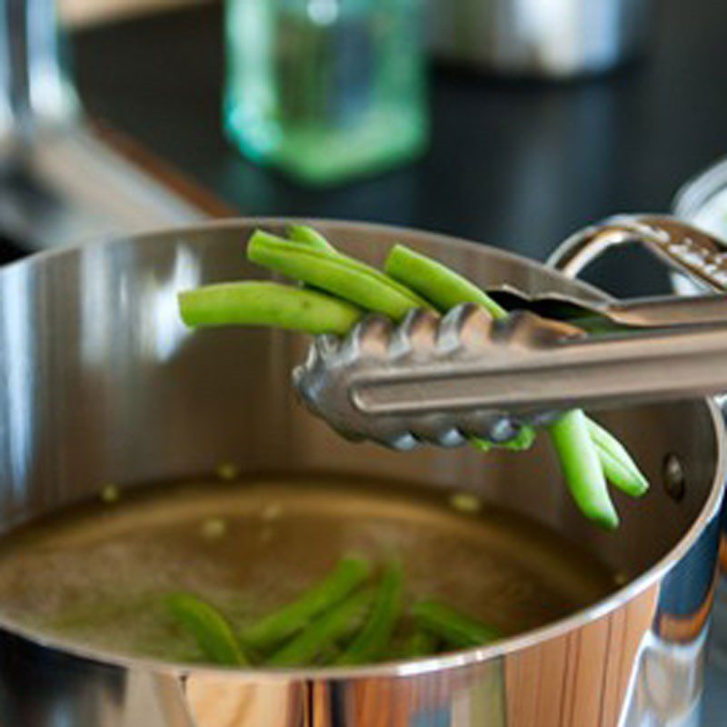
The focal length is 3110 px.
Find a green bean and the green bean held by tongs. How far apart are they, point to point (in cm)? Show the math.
Green bean: at (573, 425), depth ≈ 76.6 cm
Green bean held by tongs: at (394, 302), depth ≈ 76.3 cm
Difference in the image plane ≈ 5.4 cm
Depth difference = 76.6 - 76.3 = 0.3 cm
Straight-line distance = √(difference in the image plane² + depth difference²) = √(5.4² + 0.3²) = 5.4 cm
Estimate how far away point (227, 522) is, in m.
0.902
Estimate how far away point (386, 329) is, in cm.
73.8
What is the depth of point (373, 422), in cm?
74.1
